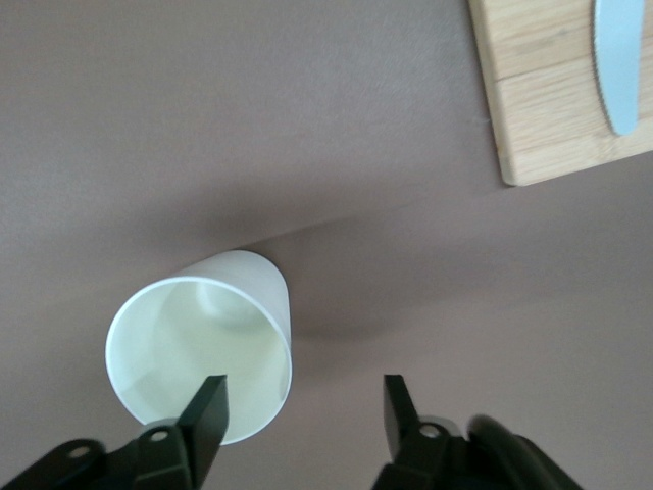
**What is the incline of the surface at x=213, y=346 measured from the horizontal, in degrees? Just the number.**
73

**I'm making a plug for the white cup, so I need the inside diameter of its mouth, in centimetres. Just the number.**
7.2

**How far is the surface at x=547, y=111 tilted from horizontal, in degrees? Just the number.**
1

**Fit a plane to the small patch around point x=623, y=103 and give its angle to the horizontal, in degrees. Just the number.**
4

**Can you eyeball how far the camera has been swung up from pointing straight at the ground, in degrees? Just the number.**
13

